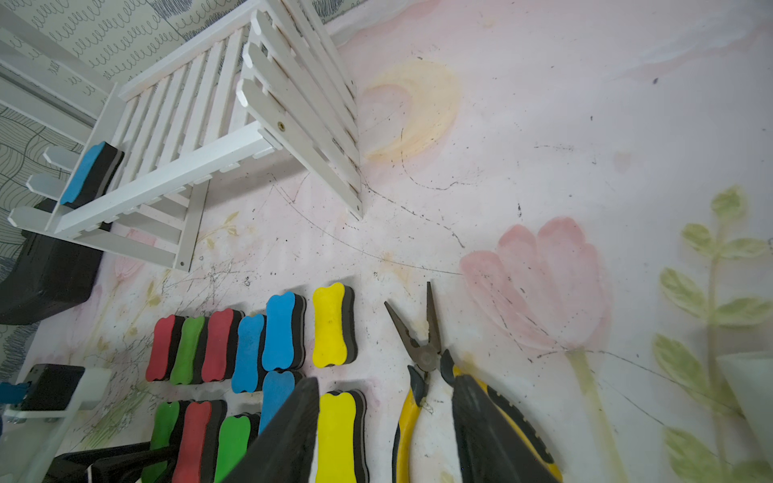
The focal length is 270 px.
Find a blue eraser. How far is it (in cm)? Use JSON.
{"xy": [283, 353], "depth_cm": 26.8}
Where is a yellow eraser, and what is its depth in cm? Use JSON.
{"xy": [334, 299], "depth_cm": 26.5}
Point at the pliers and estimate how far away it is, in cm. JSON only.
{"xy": [430, 358], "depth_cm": 22.0}
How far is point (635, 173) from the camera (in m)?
0.220
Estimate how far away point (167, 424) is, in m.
0.295
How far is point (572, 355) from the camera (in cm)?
19.5
